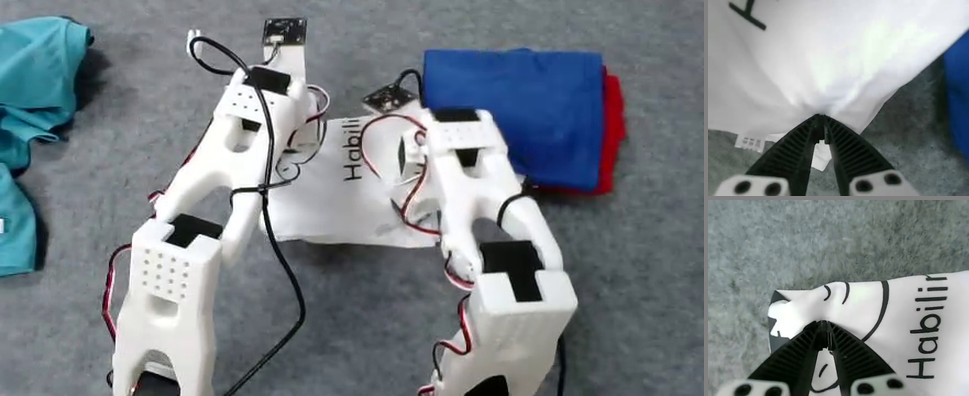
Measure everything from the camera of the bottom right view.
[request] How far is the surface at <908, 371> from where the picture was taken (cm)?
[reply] approx. 13.0cm
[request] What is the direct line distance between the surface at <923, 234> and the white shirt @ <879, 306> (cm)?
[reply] approx. 5.2cm
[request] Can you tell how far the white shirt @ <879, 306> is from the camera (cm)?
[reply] approx. 11.8cm
